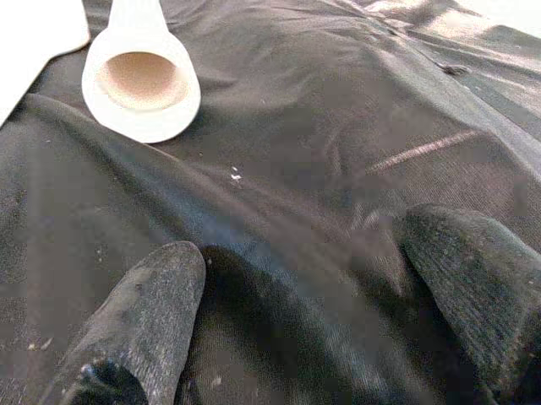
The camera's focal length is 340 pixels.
Query: Distance from camera to the spot at pixel x=484, y=148: does it exceed 3 in? Reply YES or NO.
Result: YES
Query: The spot at pixel x=377, y=337 is how far from the camera? A rough figure will do.
Result: approximately 3 in
Query: What's the depth to the spot at pixel x=409, y=311? A rough figure will do.
Result: approximately 4 in
Query: Kindly provide the distance between the spot at pixel x=254, y=97 and the spot at pixel x=316, y=28. A rough figure will do.
Result: approximately 3 in
Query: Less than 9 in from the camera: is that where the spot at pixel x=254, y=97 is? Reply YES or NO.
Result: YES
Query: Tell me the distance from the viewpoint to the spot at pixel x=316, y=28. A rough figure will do.
Result: approximately 8 in
Query: For this image, determine the depth of the spot at pixel x=449, y=310. A rough figure will do.
Result: approximately 3 in
